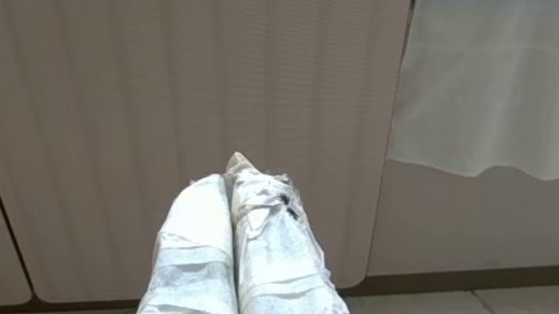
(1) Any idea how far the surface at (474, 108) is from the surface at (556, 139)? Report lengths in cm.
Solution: 10.2cm.
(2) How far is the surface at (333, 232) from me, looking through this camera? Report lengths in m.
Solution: 0.808m.
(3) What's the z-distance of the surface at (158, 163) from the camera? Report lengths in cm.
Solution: 71.6cm.
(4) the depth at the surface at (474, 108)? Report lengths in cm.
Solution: 71.5cm.
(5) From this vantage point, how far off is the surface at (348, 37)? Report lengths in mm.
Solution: 647mm.
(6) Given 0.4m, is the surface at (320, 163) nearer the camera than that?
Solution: No.
